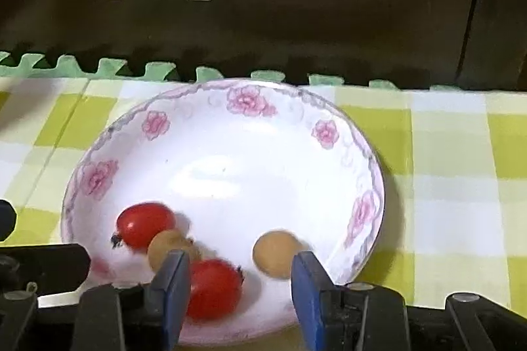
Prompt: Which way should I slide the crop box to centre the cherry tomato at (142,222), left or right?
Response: left

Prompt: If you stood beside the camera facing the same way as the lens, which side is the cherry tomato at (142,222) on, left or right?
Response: left

